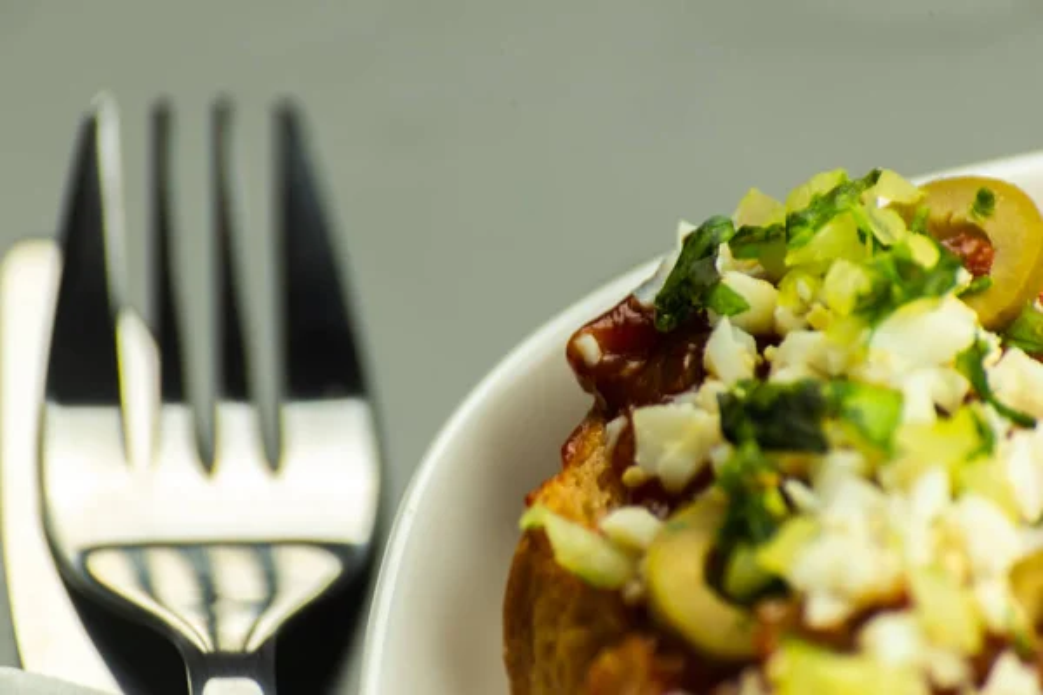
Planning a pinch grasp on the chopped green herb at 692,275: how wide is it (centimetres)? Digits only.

0.7

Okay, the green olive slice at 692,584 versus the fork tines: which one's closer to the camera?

green olive slice

